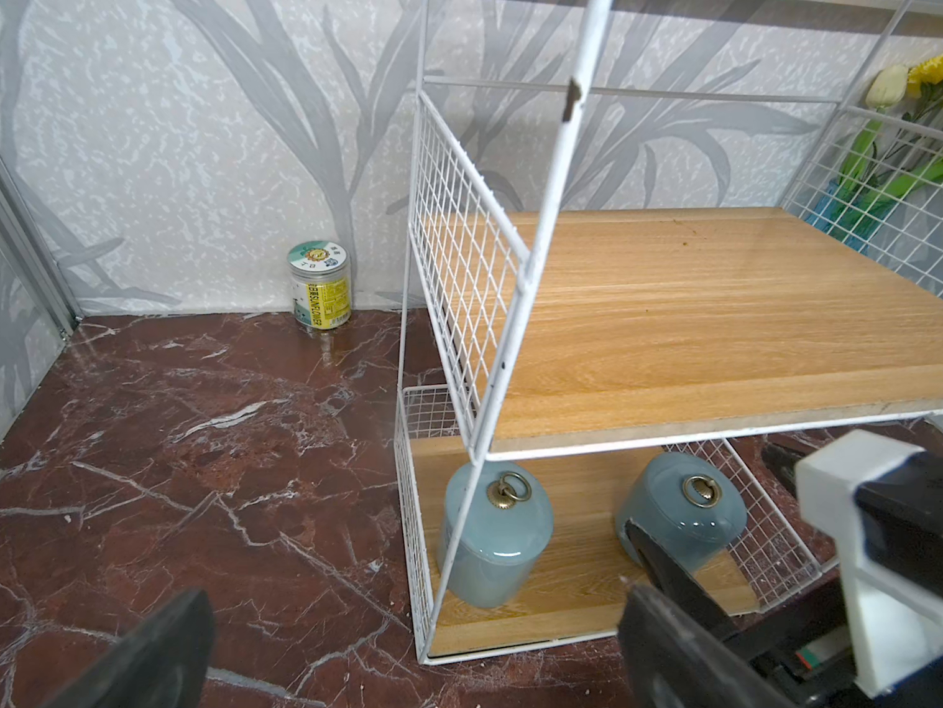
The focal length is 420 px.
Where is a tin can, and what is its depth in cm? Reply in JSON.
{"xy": [319, 260], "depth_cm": 54.5}
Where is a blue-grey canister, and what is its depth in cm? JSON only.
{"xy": [684, 501], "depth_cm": 32.3}
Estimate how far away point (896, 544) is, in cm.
13.5
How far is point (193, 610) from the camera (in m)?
0.090
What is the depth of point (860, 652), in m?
0.160
